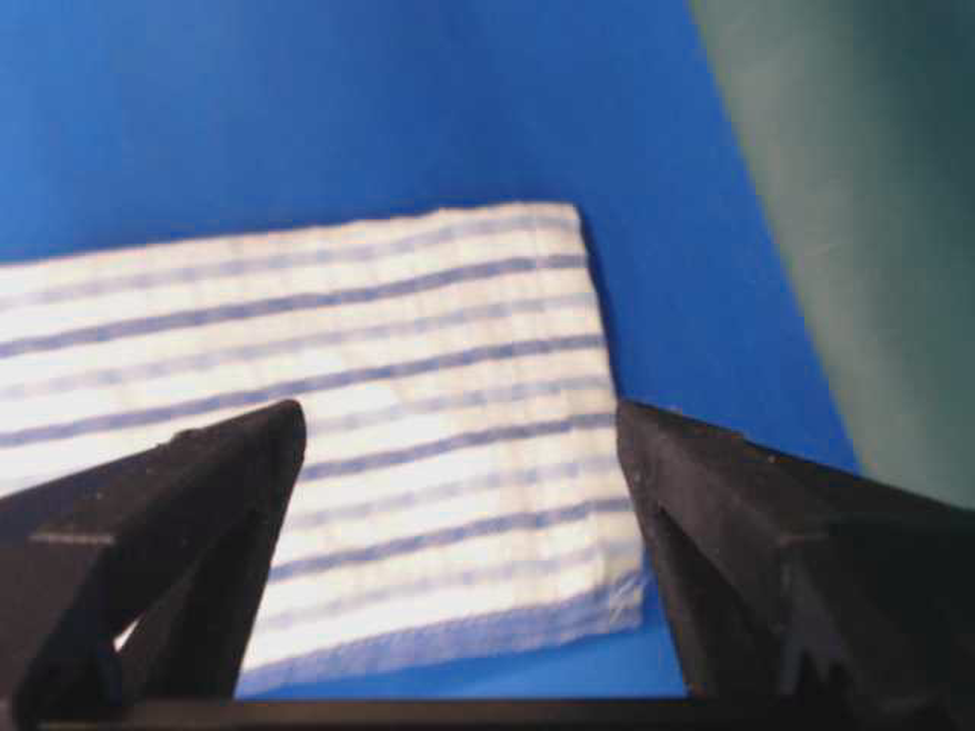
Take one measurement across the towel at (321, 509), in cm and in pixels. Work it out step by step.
Real size ≈ 13.6 cm
Opposite edges: (281, 231), (346, 674)
Apparent size = √((346 - 281)² + (674 - 231)²) = 448 px
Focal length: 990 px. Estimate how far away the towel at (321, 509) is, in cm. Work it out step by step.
Distance from the camera = focal length · real size / apparent size = 990 · 13.6 / 448 = 30.1 cm
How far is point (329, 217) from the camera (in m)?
0.324
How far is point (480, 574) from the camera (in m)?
0.289
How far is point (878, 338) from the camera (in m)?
0.341
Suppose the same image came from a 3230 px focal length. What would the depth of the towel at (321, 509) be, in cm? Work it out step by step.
Distance from the camera = focal length · real size / apparent size = 3230 · 13.6 / 448 = 98.1 cm
